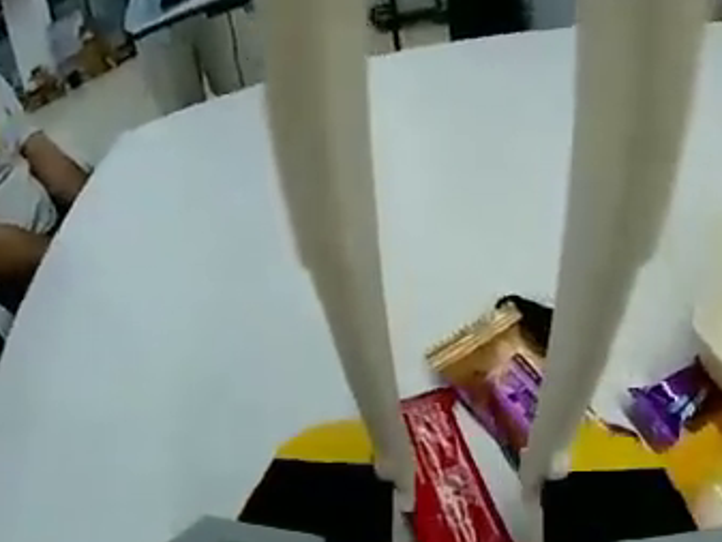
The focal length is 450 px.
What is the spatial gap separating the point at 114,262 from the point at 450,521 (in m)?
0.281

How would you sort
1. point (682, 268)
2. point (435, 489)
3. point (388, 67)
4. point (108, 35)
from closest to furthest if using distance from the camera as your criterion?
point (435, 489) < point (682, 268) < point (388, 67) < point (108, 35)

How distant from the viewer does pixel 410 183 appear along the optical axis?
0.294 meters

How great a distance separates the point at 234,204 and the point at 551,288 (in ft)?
0.736

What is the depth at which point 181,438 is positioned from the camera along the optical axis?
180mm

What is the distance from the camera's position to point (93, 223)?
1.159 ft

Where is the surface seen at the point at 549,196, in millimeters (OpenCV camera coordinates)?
(113, -44, 252)

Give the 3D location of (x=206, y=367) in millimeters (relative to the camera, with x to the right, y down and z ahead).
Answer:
(-76, 47, 208)

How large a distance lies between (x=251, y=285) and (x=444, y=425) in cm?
13.9

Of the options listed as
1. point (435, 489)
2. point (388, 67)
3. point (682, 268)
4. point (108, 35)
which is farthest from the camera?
point (108, 35)

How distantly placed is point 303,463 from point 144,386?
15.6 centimetres

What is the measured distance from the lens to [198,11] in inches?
23.66

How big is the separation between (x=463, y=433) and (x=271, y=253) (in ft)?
0.516

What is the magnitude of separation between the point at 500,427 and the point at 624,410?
48 mm

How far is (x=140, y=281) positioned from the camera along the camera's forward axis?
27.3 centimetres

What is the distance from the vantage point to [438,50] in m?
0.531

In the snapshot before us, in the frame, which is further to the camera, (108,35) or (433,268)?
(108,35)

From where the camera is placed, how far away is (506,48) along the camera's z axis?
1.653 feet

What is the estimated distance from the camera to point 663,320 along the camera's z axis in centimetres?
16.7

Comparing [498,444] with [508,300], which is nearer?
[498,444]

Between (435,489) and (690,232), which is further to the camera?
(690,232)

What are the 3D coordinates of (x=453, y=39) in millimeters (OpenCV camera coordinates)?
(507, -1374, 2395)

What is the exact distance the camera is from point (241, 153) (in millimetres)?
389
